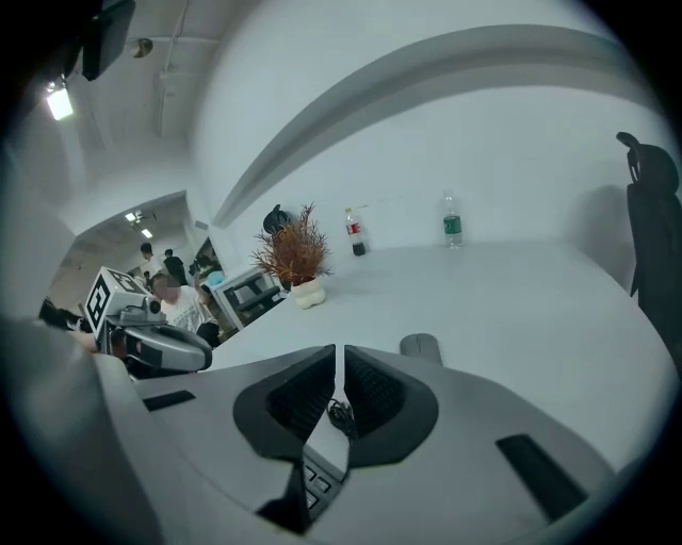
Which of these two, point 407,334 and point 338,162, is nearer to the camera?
point 407,334

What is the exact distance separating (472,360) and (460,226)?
51.4 cm

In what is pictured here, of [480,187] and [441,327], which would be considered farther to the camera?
[480,187]

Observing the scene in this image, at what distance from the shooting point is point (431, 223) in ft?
2.00

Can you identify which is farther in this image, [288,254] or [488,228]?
[488,228]

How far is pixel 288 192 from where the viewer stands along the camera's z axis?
0.99m

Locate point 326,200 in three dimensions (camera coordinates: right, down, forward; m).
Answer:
(-0.077, -0.397, 0.861)

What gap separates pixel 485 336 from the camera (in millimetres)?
199

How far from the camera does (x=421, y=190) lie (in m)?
0.57

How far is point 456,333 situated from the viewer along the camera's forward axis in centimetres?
23.1

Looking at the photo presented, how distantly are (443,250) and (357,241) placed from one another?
40.2cm

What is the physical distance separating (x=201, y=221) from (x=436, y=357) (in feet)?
9.26

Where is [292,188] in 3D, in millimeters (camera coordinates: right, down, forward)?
(-312, -539, 964)

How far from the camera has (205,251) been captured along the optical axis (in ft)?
9.13

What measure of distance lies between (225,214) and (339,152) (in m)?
1.78

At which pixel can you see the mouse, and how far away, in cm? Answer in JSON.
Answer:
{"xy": [420, 345], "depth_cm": 22.7}

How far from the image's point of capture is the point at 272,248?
0.41 meters

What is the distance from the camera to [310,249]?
0.42m
